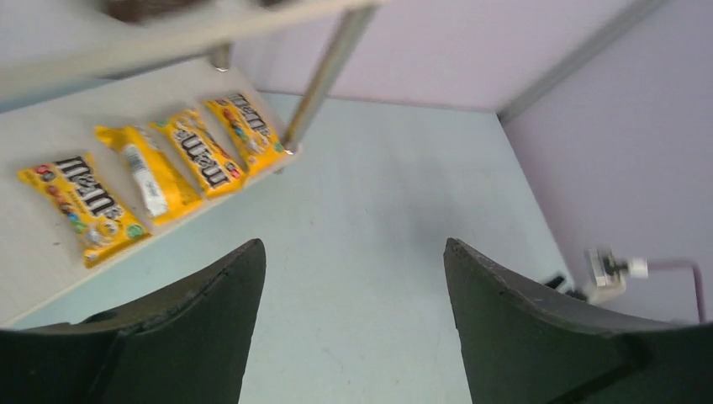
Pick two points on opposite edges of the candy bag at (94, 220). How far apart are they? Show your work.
Actual size: about 11.2 cm
Edges: (52, 163), (118, 252)
Size in the image = sqrt((118 - 52)^2 + (252 - 163)^2) = 111 px
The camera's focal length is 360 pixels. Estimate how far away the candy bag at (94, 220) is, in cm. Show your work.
Distance from the camera = focal length * actual size / size in the image = 360 * 11.2 / 111 = 36.3 cm
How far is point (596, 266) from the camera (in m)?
0.41
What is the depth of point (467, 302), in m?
0.12
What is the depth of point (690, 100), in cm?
64.1
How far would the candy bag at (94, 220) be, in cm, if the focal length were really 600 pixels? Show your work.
Distance from the camera = focal length * actual size / size in the image = 600 * 11.2 / 111 = 60.5 cm
